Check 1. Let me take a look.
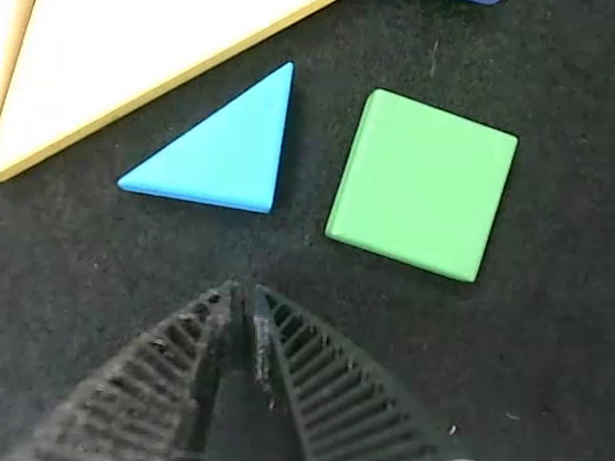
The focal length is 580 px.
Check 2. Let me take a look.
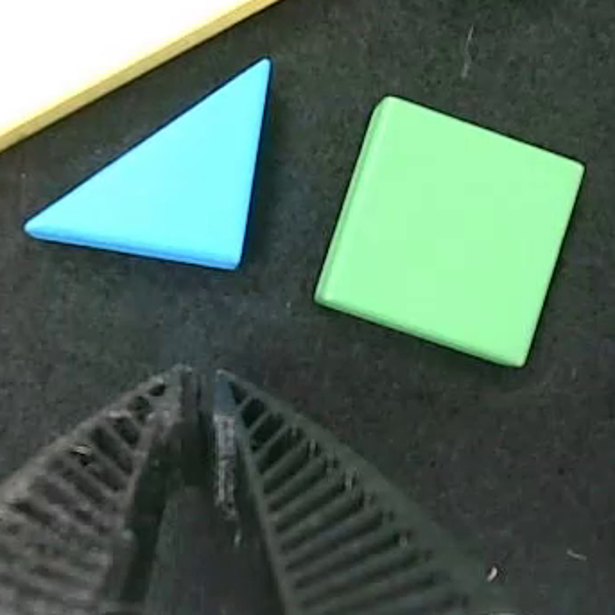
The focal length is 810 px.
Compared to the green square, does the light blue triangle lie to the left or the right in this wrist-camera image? left
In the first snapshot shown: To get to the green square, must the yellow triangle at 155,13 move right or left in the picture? right
